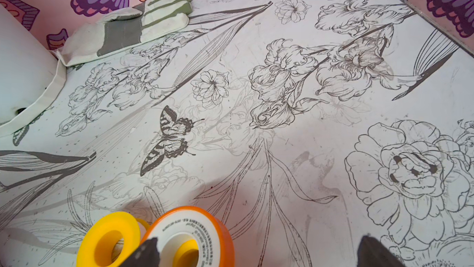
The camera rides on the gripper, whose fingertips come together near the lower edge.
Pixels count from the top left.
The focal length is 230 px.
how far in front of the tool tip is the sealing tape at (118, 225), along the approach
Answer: about 0.088 m
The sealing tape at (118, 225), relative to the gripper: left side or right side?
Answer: left
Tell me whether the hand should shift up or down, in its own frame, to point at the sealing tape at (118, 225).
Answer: down
